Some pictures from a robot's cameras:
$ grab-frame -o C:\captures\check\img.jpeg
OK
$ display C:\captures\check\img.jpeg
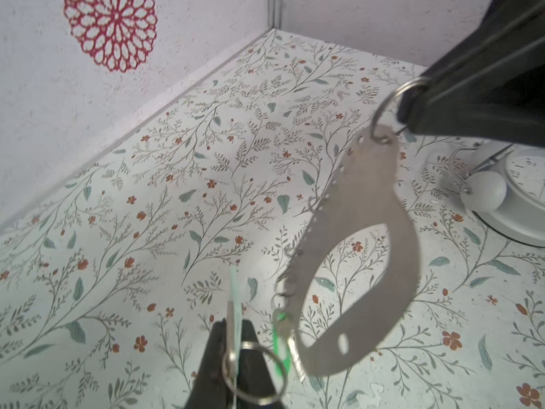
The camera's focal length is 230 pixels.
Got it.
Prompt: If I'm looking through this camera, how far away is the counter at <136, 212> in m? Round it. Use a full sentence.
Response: From where the picture was taken, the counter at <136, 212> is about 0.35 m away.

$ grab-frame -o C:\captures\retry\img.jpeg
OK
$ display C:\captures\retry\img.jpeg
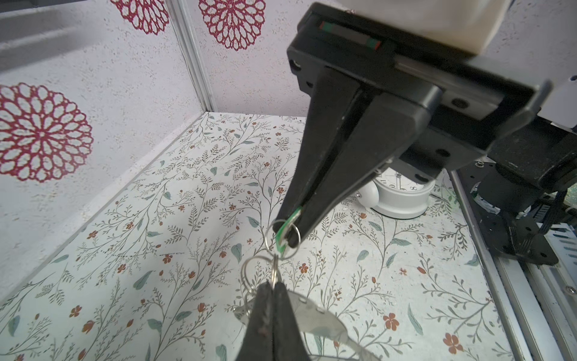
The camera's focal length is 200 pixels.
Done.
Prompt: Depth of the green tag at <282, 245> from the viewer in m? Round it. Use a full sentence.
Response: The estimated depth of the green tag at <282, 245> from the camera is 0.11 m.

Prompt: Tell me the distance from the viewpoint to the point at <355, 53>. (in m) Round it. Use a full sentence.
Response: The photo places the point at <355, 53> at a depth of 0.09 m.

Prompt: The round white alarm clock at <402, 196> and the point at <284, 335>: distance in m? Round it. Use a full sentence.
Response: Between the round white alarm clock at <402, 196> and the point at <284, 335>, the distance is 0.34 m.

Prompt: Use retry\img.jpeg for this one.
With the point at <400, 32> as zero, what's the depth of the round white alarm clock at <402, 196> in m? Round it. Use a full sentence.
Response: Subtracting the depth of the point at <400, 32> from that of the round white alarm clock at <402, 196> gives 0.24 m.

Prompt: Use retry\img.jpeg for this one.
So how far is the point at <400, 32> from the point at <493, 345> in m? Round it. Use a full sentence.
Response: From the point at <400, 32> to the point at <493, 345> it is 0.34 m.

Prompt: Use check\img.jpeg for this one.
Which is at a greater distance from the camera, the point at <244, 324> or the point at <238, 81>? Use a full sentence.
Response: Given the point at <244, 324> and the point at <238, 81>, the farther one from the lens is the point at <238, 81>.

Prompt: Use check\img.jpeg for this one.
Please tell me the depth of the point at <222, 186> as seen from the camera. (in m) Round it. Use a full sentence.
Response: The distance between the lens and the point at <222, 186> is 0.38 m.

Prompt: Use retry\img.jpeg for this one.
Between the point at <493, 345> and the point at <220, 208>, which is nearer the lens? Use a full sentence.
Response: Depth-wise, of the point at <220, 208> and the point at <493, 345>, the nearer is the point at <493, 345>.

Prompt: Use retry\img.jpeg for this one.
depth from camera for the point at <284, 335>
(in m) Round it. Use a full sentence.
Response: From where the picture was taken, the point at <284, 335> is about 0.06 m away.

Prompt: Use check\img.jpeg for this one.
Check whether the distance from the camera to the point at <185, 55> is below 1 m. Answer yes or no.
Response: yes

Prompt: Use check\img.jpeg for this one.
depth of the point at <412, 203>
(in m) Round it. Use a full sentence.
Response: The camera sees the point at <412, 203> at a depth of 0.37 m.

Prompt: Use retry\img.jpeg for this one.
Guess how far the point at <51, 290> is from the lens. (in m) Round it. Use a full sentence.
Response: Judging by eye, the point at <51, 290> is 0.34 m from the camera.

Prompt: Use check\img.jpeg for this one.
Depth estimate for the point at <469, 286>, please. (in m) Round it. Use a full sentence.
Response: The range from the camera to the point at <469, 286> is 0.32 m.

